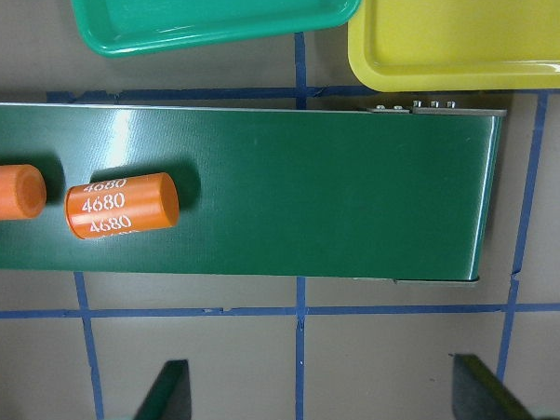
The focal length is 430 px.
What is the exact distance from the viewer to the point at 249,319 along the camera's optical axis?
0.492 meters

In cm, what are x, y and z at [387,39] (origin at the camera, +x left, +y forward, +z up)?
(-10.1, 40.4, 15.9)

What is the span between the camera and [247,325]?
1.620ft

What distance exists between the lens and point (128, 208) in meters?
0.355

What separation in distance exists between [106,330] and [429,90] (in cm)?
43.0

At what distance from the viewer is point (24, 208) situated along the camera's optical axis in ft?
1.181

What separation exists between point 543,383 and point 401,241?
301 mm

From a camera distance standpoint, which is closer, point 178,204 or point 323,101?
point 178,204

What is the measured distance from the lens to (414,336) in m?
0.494

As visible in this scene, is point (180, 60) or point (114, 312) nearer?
point (180, 60)

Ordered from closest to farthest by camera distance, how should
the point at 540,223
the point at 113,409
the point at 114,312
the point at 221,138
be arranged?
1. the point at 221,138
2. the point at 540,223
3. the point at 114,312
4. the point at 113,409

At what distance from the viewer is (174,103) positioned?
0.426 meters

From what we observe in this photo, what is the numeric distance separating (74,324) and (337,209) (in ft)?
1.102

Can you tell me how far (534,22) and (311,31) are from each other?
0.208m

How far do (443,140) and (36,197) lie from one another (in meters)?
0.347

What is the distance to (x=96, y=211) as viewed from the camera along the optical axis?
1.170 ft

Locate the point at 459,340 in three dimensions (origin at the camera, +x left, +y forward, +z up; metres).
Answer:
(-0.206, 0.495, -0.150)

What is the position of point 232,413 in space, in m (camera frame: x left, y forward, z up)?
(0.059, 0.530, -0.250)

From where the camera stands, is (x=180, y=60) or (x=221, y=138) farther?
(x=180, y=60)

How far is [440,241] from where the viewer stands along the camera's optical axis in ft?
1.267

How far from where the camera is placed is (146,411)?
11.3cm

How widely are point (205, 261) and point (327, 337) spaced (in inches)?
7.39

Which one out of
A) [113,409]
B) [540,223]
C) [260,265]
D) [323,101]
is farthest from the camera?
[113,409]
